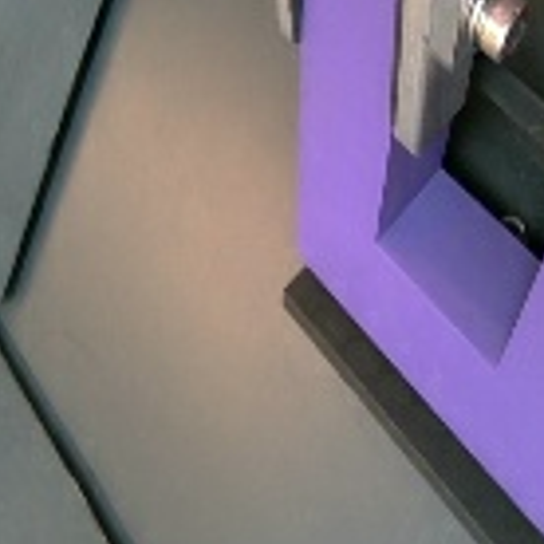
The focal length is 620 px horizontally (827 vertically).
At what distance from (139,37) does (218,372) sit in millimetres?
119

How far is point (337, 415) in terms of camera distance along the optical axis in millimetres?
238

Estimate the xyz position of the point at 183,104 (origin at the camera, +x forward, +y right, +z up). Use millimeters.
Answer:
(269, -38, 55)

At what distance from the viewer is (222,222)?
0.262 meters

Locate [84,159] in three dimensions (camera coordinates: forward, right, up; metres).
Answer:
(0.306, -0.090, 0.042)

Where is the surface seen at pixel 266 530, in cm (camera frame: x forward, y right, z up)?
(26.1, -0.2, -7.8)

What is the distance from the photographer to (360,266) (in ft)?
0.569

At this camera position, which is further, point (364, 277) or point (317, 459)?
point (317, 459)

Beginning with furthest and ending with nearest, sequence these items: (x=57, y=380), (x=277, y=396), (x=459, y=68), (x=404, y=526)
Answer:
1. (x=57, y=380)
2. (x=277, y=396)
3. (x=404, y=526)
4. (x=459, y=68)

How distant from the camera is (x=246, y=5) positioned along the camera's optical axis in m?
0.247

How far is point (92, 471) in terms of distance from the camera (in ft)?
1.042

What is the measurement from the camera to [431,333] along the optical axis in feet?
0.537

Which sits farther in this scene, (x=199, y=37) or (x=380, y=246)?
(x=199, y=37)

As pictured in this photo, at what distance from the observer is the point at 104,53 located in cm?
29.4

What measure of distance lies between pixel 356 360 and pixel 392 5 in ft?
0.313

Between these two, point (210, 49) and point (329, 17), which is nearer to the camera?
point (329, 17)

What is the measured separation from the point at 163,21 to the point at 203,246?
0.254 ft

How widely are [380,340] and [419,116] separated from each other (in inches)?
2.80

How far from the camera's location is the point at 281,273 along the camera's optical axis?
0.811 feet

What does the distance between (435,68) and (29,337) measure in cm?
27.7

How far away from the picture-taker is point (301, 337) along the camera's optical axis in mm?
244

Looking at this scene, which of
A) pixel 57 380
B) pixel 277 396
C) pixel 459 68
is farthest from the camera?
pixel 57 380
